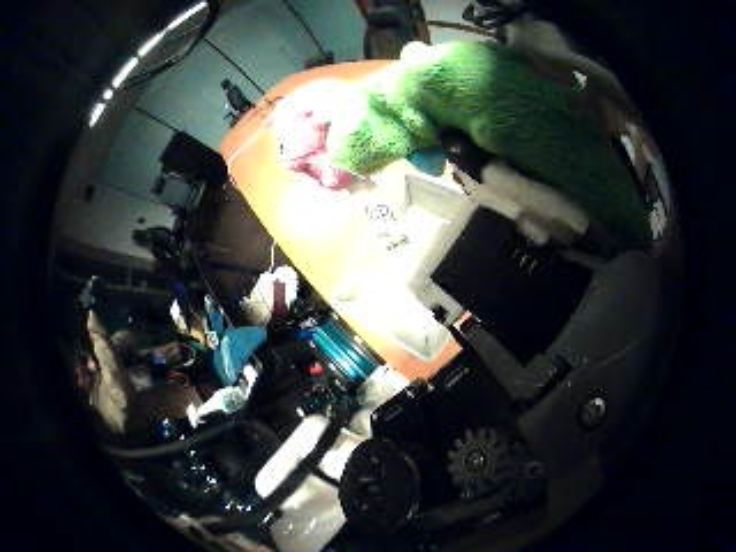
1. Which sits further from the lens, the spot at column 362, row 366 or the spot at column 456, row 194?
spot at column 362, row 366
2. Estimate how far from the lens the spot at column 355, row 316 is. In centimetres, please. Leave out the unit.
34.3
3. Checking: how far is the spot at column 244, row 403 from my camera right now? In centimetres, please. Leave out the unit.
48.8
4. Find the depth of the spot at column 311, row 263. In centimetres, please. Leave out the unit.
57.8
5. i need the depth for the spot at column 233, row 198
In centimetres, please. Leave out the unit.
234.5
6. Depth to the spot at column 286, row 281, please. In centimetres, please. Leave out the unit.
120.8
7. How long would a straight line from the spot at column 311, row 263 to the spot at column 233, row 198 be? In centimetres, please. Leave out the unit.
297.2
